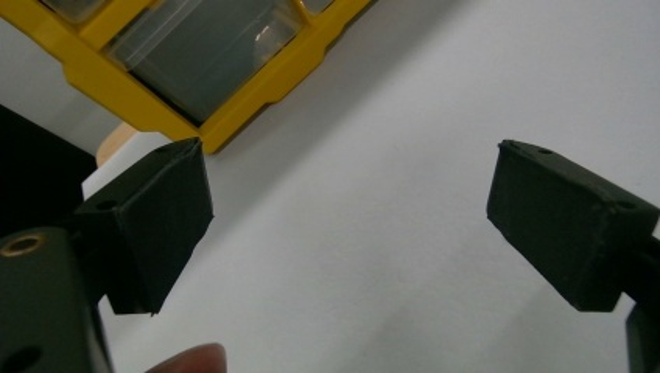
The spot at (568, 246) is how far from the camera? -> about 7.3 centimeters
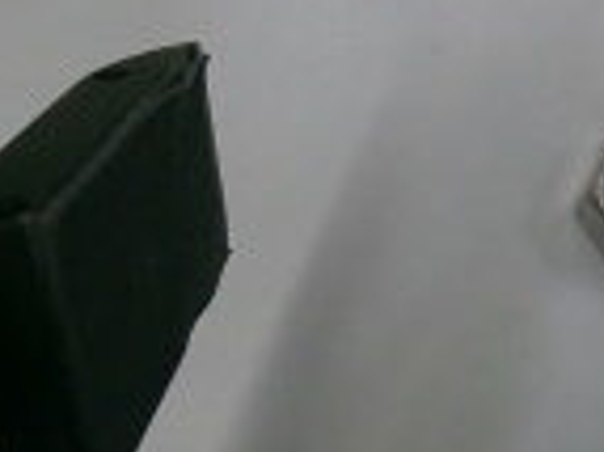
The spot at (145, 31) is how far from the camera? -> about 15.2 centimeters
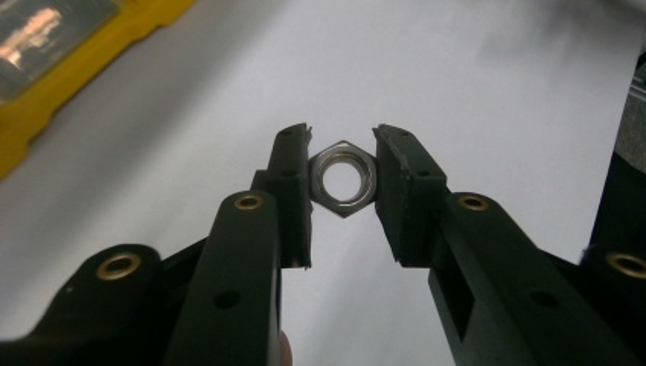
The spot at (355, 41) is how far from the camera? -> about 28.0 centimeters
